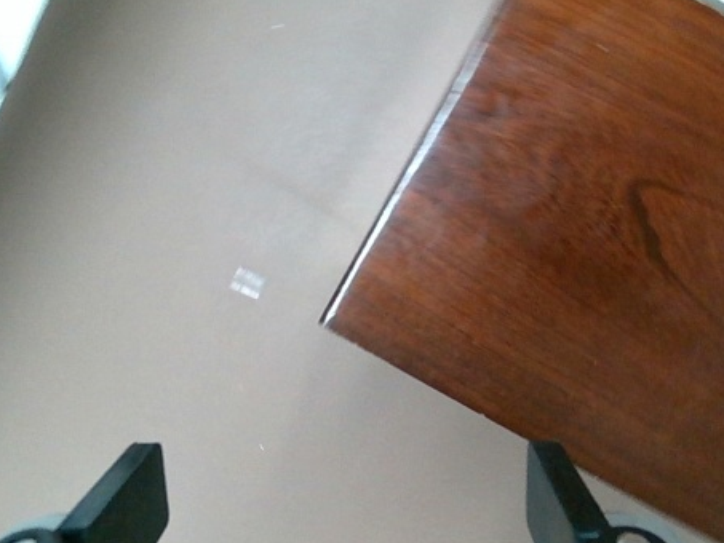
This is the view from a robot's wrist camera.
depth from camera for the surface at (90, 101)
1. 57 centimetres
2. 28 centimetres
=> 1. 57 centimetres
How far off is the surface at (90, 101) from the surface at (210, 77)?
1. 37 centimetres
2. 12 centimetres
3. 25 centimetres
4. 17 centimetres
=> 2. 12 centimetres
which one is more distant the surface at (401, 313) or the surface at (50, 227)
1. the surface at (401, 313)
2. the surface at (50, 227)
=> 2. the surface at (50, 227)
What is the distance between the camera and the surface at (210, 77)?
1. 38 centimetres
2. 55 centimetres
=> 2. 55 centimetres
